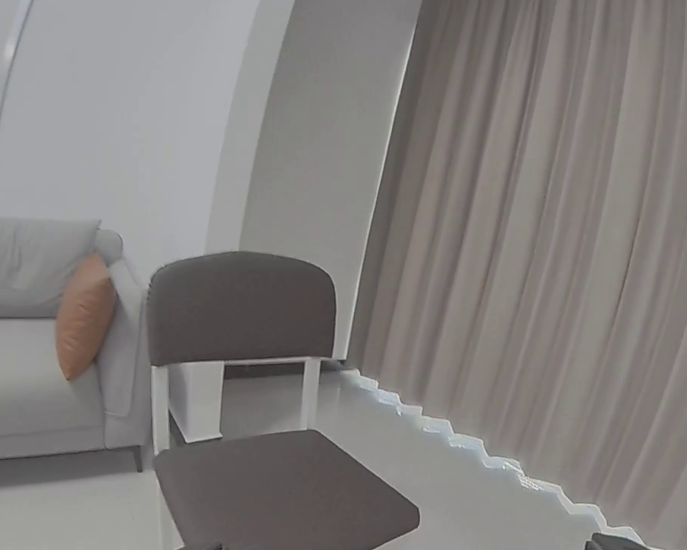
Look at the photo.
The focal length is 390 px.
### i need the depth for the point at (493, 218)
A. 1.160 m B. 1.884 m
B. 1.884 m

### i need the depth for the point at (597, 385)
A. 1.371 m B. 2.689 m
A. 1.371 m

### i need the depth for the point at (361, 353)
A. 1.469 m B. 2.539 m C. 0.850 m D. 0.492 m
B. 2.539 m

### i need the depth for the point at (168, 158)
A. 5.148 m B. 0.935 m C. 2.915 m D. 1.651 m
D. 1.651 m

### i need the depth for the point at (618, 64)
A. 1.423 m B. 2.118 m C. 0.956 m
A. 1.423 m

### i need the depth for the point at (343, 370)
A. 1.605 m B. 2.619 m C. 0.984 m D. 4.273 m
B. 2.619 m

